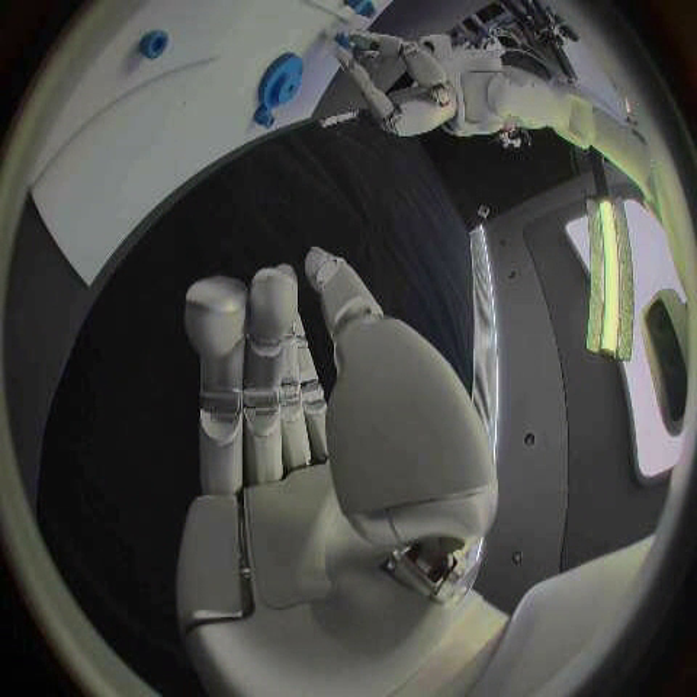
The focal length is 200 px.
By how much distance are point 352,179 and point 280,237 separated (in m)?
0.571

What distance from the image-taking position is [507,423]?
1133mm

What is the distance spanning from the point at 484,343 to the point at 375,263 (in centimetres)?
128.5

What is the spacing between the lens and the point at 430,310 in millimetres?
1194

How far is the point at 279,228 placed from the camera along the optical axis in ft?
2.223

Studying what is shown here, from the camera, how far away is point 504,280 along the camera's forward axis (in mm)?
1521

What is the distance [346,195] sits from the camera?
89.8 centimetres

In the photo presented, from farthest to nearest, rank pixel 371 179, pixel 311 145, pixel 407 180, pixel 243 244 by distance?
pixel 407 180
pixel 371 179
pixel 311 145
pixel 243 244

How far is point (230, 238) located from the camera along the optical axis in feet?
1.870

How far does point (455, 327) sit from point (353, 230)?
1016mm

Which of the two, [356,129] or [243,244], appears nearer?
[243,244]

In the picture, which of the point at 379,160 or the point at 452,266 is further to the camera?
the point at 452,266

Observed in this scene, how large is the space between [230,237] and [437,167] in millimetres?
2551

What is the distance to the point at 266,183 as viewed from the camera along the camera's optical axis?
660 millimetres

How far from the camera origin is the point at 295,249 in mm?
708

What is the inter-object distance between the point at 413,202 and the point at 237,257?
1310mm

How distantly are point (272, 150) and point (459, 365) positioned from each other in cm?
162.9

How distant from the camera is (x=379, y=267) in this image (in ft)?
3.157

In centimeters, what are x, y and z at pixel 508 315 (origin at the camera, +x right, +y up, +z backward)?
(150.1, 23.3, -139.3)

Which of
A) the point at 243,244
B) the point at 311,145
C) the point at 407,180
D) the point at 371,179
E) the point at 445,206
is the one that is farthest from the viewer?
the point at 445,206

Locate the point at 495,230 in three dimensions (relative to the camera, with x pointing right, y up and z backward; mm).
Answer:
(1834, 1133, -1770)

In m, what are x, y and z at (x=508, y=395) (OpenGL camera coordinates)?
(1.298, -0.298, -1.195)

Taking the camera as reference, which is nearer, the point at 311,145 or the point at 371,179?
the point at 311,145
